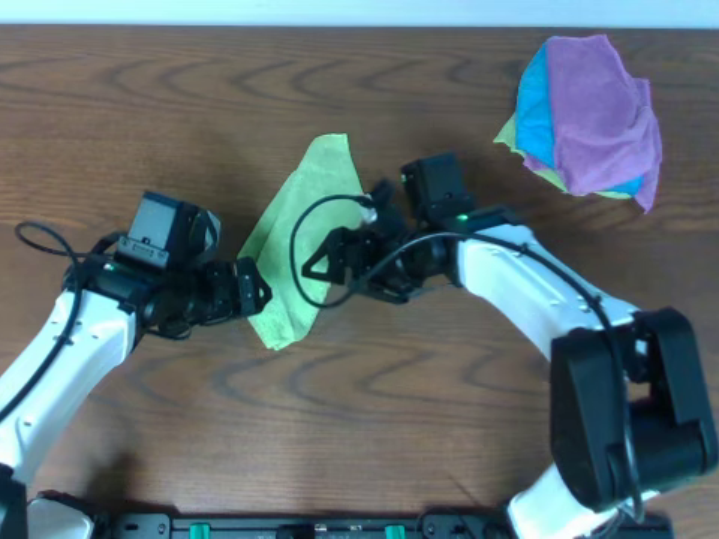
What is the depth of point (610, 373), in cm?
45.4
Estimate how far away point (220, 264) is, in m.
0.741
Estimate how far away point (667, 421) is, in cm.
46.9
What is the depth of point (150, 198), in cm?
63.8
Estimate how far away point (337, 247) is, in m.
0.781
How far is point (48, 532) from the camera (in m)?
0.581
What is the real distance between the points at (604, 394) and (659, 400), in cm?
6.5
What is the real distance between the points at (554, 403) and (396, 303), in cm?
36.0
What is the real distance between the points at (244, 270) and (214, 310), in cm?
5.7
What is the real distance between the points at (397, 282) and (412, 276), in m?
0.024
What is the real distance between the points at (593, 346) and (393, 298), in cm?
37.3
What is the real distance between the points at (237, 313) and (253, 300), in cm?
2.3
